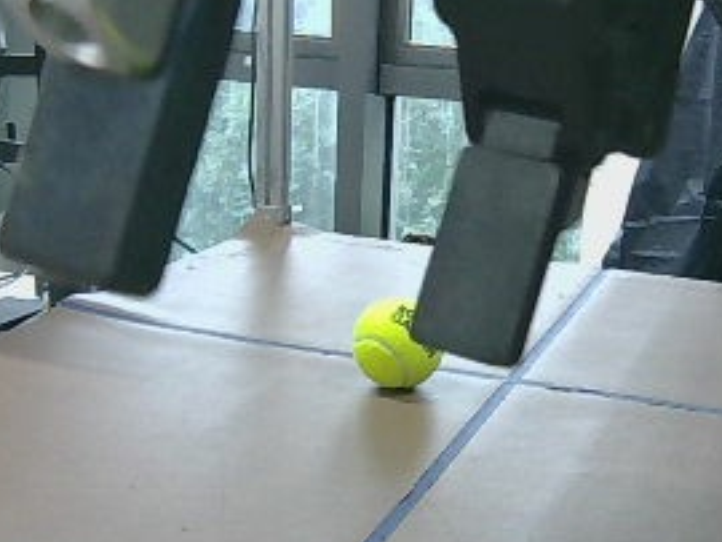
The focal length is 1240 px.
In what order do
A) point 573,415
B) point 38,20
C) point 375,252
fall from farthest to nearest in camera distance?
point 375,252 > point 573,415 > point 38,20

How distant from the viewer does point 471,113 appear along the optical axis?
1.079ft

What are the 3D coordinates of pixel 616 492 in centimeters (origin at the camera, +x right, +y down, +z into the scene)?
(15.7, 13.7, 75.4)

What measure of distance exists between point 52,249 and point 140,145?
28mm

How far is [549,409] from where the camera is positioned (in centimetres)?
89.3

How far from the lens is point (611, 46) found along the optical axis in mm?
304

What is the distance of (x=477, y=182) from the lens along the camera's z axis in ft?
1.058

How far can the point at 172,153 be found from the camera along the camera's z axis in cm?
23.9

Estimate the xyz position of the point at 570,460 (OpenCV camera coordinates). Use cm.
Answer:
(13.6, 12.4, 79.9)

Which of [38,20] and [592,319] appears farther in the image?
[592,319]

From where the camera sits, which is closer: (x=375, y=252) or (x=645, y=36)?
(x=645, y=36)

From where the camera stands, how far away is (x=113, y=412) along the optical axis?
34.07 inches

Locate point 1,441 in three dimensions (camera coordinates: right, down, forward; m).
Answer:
(-0.225, 0.108, 0.809)

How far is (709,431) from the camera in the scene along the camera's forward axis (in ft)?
2.817

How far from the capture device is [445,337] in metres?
0.323

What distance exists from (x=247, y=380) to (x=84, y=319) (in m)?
0.204

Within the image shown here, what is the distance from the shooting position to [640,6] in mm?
307

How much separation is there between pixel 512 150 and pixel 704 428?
0.598m

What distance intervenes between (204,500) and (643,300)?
1.984ft

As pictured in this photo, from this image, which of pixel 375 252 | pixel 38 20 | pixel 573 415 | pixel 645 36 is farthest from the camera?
pixel 375 252

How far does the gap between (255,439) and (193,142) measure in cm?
59.8

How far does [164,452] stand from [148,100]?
0.591m
